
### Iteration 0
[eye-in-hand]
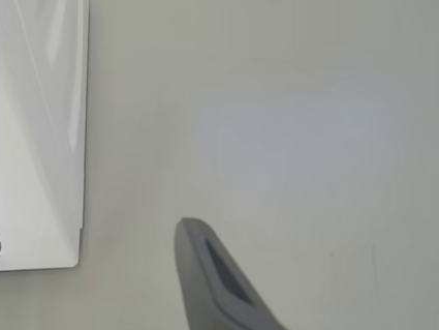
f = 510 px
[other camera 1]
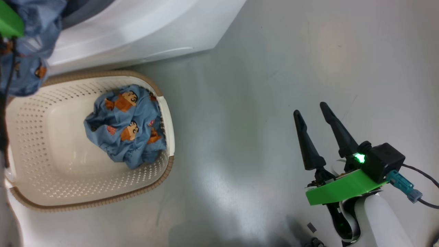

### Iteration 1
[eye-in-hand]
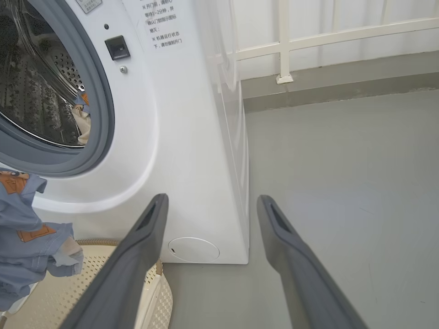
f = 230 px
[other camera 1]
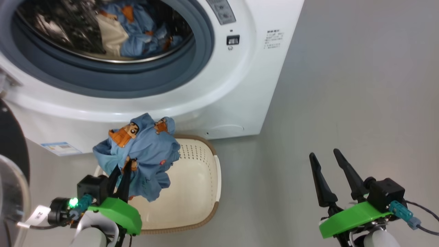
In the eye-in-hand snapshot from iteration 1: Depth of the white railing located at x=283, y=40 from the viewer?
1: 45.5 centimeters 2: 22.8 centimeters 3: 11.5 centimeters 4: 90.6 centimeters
4

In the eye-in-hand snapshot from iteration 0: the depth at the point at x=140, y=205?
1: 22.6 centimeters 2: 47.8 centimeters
2

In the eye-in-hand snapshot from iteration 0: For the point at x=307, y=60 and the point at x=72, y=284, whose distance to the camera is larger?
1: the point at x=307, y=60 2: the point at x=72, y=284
1

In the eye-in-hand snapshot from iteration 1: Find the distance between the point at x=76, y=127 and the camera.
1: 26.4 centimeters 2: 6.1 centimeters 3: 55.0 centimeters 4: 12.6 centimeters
3

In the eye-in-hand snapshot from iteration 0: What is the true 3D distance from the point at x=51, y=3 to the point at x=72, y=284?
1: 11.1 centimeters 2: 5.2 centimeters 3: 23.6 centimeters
3

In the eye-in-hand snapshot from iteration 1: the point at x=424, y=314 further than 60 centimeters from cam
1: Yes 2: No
2

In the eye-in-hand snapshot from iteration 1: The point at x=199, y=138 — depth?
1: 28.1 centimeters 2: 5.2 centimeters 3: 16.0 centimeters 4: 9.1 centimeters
1

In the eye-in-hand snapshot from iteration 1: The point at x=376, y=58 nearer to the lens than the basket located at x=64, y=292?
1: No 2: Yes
1

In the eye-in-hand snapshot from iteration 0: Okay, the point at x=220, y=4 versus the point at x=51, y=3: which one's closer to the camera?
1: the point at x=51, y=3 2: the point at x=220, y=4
1

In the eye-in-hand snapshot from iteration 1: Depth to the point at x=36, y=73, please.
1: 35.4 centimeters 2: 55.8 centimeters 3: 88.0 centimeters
2

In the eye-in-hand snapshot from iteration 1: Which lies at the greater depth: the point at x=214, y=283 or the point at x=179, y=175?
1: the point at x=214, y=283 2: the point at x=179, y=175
1

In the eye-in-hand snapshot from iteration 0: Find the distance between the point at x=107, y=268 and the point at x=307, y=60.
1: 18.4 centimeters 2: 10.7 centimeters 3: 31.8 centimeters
3

